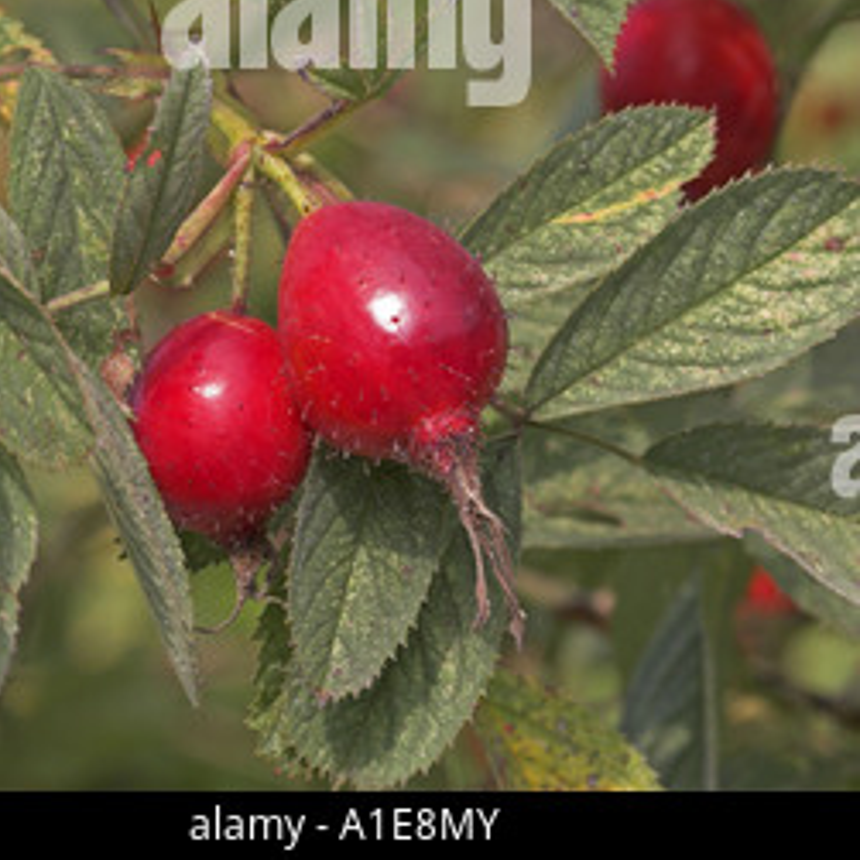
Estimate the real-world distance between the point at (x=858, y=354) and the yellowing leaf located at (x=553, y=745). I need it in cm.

They're about 5.9 centimeters apart.

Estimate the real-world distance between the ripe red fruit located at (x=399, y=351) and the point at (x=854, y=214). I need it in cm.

They're about 3.9 centimeters apart.

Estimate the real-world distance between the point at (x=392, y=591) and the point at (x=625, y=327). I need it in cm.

They're about 2.9 centimeters apart.

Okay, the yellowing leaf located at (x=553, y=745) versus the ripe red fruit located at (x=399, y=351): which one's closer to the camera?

The ripe red fruit, I think.

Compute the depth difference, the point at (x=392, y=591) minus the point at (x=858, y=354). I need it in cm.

Just about -8.8 centimeters.

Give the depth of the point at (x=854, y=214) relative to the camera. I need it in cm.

It's roughly 26.4 centimeters from the lens.

